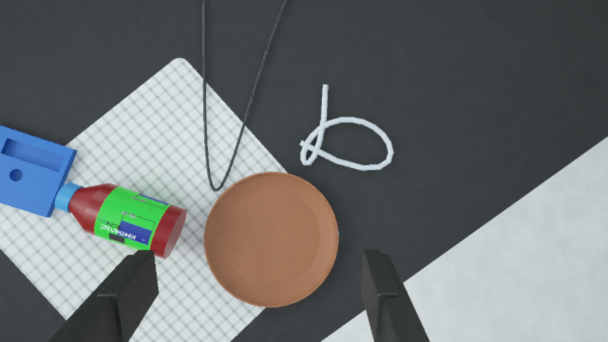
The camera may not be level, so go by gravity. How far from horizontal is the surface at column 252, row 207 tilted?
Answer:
0 degrees
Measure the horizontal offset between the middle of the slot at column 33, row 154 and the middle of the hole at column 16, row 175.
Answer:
3 cm
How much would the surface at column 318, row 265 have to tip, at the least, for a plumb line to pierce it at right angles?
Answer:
22 degrees
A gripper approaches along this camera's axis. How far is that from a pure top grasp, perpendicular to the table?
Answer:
8 degrees
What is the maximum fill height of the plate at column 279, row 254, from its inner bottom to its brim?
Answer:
1 cm
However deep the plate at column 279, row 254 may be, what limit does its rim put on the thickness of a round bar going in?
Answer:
15 cm
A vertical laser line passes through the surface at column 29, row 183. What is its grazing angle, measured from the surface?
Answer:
90 degrees
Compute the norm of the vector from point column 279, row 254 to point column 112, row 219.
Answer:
18 cm
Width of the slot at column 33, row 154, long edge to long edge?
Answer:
2 cm
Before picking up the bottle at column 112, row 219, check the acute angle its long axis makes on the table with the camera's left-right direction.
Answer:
20 degrees
